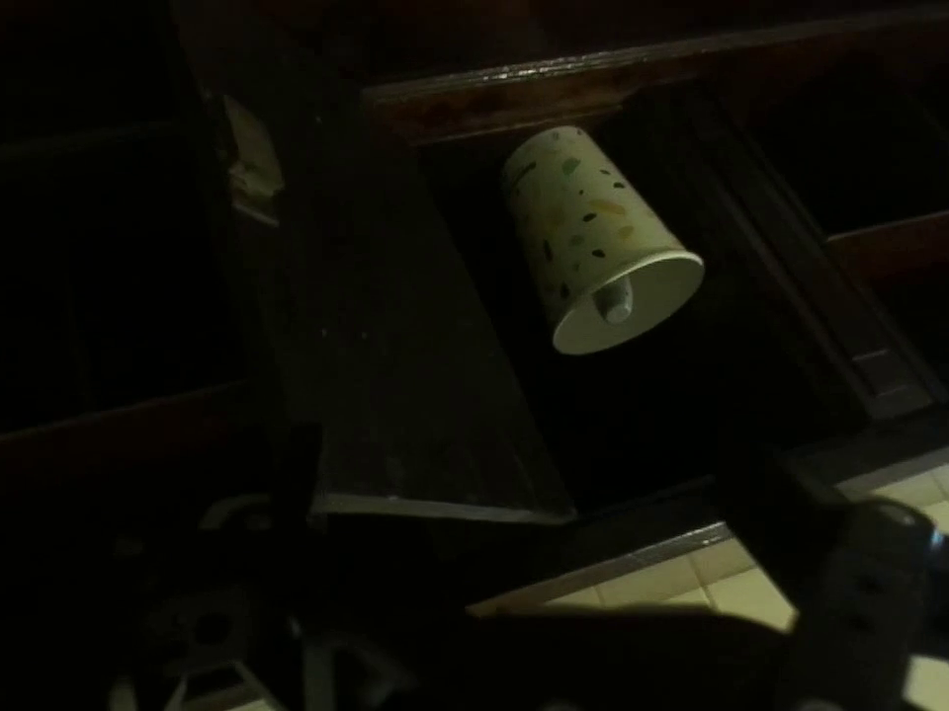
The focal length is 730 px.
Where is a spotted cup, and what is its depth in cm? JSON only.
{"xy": [592, 232], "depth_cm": 37.5}
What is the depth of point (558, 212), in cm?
39.3
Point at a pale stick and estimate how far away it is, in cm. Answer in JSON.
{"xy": [616, 301], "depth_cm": 35.9}
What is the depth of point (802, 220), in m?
0.371
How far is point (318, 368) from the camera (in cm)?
19.3
